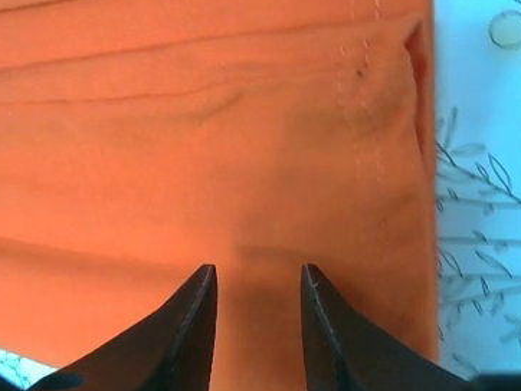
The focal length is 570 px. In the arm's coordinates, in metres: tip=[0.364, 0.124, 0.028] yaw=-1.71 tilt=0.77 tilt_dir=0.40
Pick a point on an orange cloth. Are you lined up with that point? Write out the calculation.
Orange cloth: pixel (100, 75)
Going straight down, the gripper lands at: (275, 264)
Gap right in the image ~ -0.056 m
Gap up in the image ~ 0.052 m
Image right, in the arm's axes = (cos(yaw), sin(yaw)) = (cos(-1.71), sin(-1.71)) = (-0.139, -0.990)
Image up, in the arm's axes = (-sin(yaw), cos(yaw)) = (0.990, -0.139)
Move = gap right * image right + gap up * image up = -0.056 * (-0.139, -0.990) + 0.052 * (0.990, -0.139) = (0.059, 0.048) m
New position = tip + move = (0.364, 0.124) + (0.059, 0.048) = (0.423, 0.172) m
Length of the move = sqrt(0.059**2 + 0.048**2) = 0.076 m
Lined up (within 0.02 m)? 0.076 >= 0.02, so no
